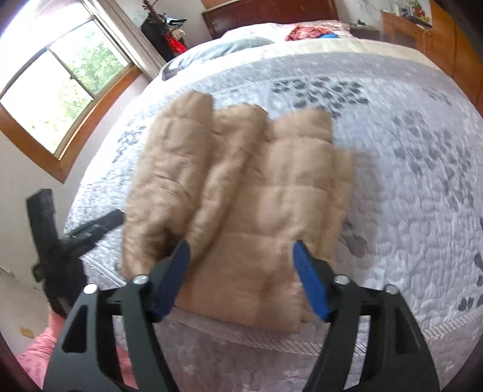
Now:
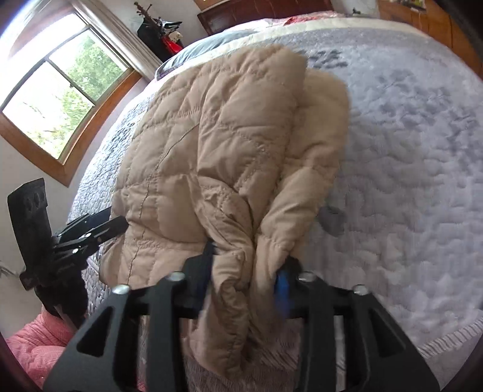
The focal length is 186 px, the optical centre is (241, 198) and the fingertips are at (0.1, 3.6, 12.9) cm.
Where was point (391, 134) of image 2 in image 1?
[401, 177]
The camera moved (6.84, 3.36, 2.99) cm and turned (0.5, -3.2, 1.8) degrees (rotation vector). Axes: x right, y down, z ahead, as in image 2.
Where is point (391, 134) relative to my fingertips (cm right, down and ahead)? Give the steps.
Match in image 1: (401, 177)
Lens distortion: too large to triangulate
Depth ≈ 13.8 cm
Right of the camera ≈ 15.8 cm
Down from the camera ≈ -6.7 cm
From the fingertips = (right, down, depth) - fingertips = (15.8, -6.7, 13.8) - (0.1, 3.6, 12.9) = (15.7, -10.3, 0.9) cm
Would closing now pinch that exact spot? no
